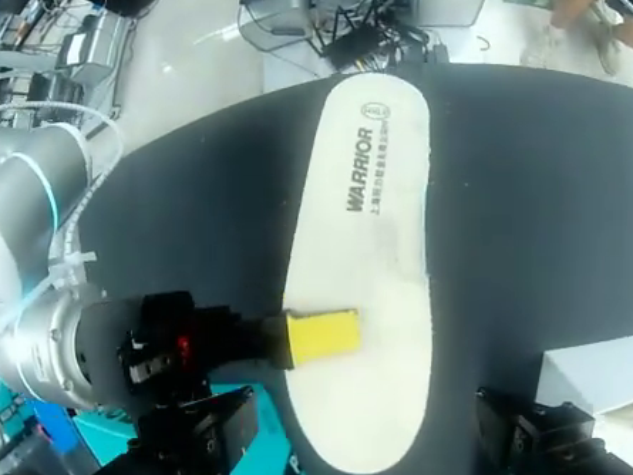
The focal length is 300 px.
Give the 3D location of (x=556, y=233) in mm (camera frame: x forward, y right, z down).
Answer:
(273, 280, -17)

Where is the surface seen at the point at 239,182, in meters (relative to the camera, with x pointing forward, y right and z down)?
(0.370, -0.098, -0.071)

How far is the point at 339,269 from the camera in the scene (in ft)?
0.52

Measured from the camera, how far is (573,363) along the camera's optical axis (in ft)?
0.78

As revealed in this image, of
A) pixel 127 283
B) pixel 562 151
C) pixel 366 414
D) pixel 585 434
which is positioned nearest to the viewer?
pixel 585 434

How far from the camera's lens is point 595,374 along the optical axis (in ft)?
0.66

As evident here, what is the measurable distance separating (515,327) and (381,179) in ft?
0.93

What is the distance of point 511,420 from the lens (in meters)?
0.06

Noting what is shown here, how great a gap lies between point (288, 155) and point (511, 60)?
109.9 cm

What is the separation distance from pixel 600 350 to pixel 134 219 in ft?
2.35

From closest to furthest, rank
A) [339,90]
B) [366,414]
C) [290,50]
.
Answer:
[366,414], [339,90], [290,50]

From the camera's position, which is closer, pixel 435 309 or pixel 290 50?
pixel 435 309

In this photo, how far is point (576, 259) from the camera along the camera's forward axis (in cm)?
26.7

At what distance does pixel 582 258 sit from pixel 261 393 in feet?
1.55

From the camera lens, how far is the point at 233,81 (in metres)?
1.15

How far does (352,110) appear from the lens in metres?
0.17

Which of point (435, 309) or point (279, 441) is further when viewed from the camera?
point (279, 441)

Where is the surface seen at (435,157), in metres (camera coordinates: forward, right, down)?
(0.307, 0.128, -0.093)

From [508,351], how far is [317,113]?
37.6 cm

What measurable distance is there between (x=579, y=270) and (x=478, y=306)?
0.15m

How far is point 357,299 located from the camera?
156mm

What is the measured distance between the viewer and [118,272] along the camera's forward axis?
1.488 ft

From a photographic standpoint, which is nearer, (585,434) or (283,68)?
(585,434)
